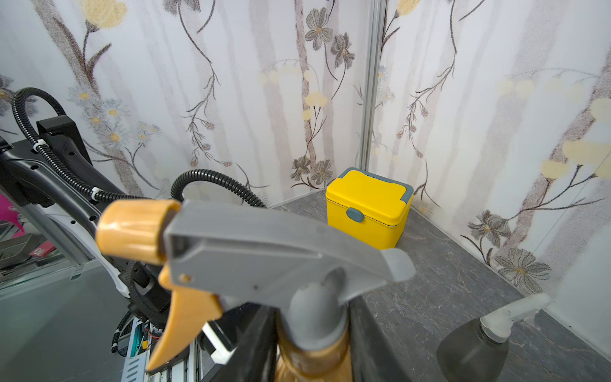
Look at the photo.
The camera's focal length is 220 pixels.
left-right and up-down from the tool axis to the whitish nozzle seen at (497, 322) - 26cm to the right; 21cm down
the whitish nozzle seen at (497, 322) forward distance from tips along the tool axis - 13cm
